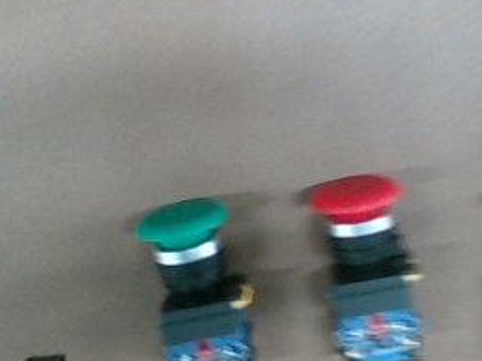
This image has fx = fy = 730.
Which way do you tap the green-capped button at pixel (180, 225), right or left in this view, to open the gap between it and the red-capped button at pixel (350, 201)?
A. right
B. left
B. left
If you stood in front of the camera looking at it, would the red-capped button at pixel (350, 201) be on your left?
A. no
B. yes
B. yes
